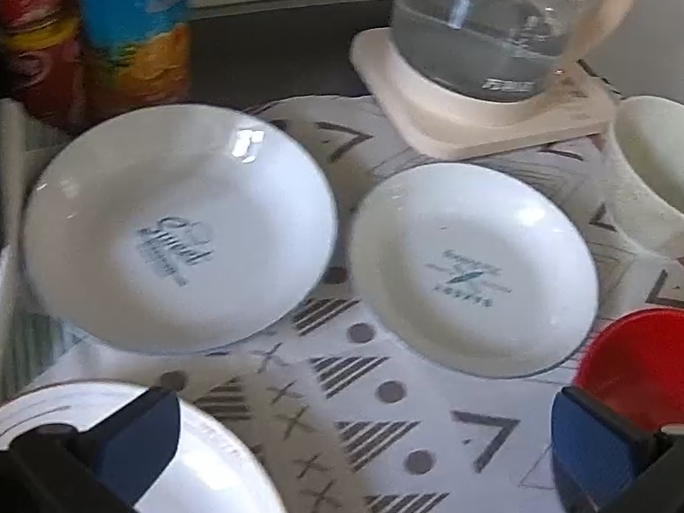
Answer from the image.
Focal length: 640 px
1. Based on the image, is the small white plate @ 474,266 less than 90 mm across? (Y/N)
N
2. Moving the red bowl @ 682,382 horizontally to reach the flower plate @ 221,493: right or left?
left
3. Can you tell me if the small white plate @ 474,266 is right or left of the big white plate @ 177,229 in this shot?
right
4. Taking the patterned cloth @ 374,426 as the fixed target, in which direction, right or left, must the big white plate @ 177,229 travel within the frame?
right
5. Which vertical direction in the frame gets the kettle over to the patterned cloth @ 374,426?
down
